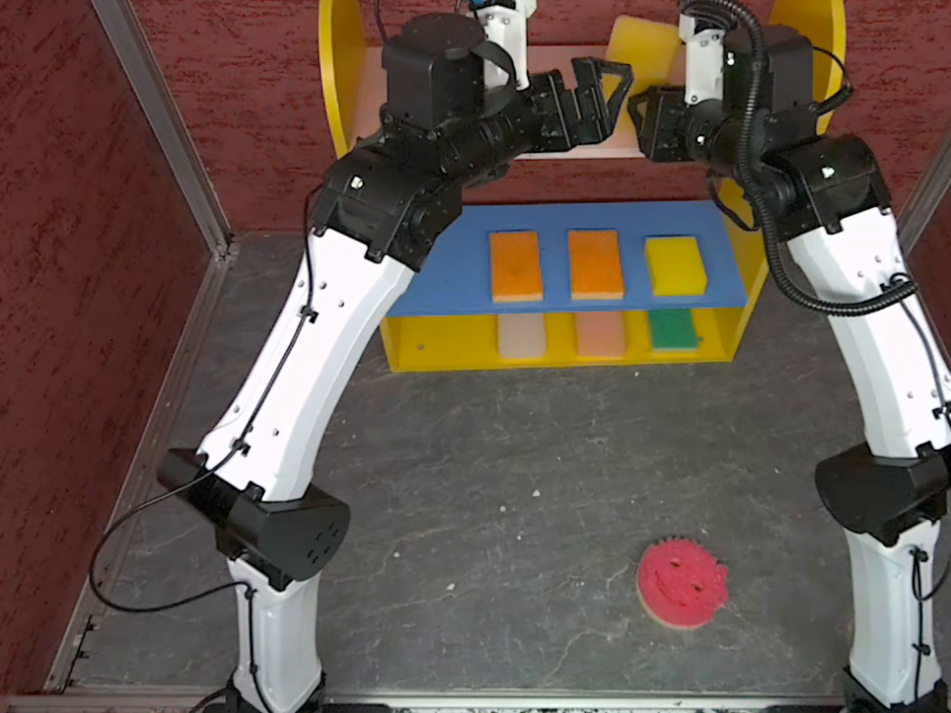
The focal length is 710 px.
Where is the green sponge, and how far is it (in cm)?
(672, 326), 107.9 cm
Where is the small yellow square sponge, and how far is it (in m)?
(672, 270), 0.971 m
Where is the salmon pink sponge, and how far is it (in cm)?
(600, 333), 105.9 cm
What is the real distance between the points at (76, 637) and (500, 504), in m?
0.528
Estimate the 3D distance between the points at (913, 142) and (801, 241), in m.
0.738
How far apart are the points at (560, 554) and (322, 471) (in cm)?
33.5
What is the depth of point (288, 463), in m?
0.474
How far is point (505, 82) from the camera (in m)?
0.588
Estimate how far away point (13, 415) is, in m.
0.772
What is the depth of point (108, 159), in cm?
95.1
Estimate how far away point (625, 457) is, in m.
0.975
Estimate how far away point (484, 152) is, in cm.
54.6
